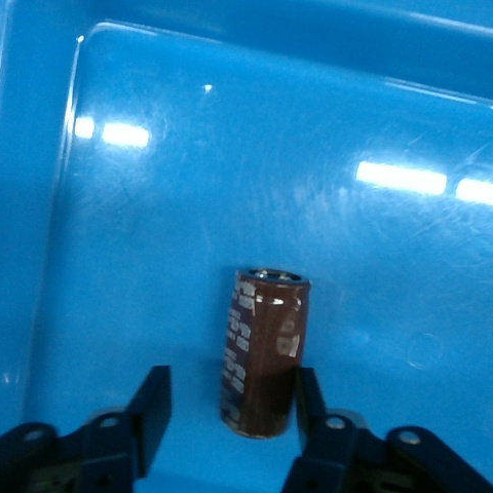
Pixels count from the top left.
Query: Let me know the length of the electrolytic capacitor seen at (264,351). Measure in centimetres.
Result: 6.6 cm
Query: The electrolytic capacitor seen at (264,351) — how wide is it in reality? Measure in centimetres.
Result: 3.0 cm
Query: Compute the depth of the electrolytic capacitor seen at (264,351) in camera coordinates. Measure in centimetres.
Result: 14.9 cm
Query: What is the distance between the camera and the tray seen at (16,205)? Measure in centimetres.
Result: 15.1 cm
